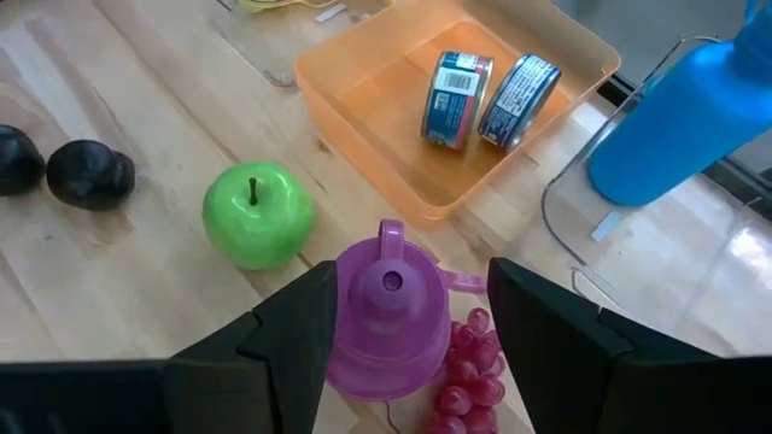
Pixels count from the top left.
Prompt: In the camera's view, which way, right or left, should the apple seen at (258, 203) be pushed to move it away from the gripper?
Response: left

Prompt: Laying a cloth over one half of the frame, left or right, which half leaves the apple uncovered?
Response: right

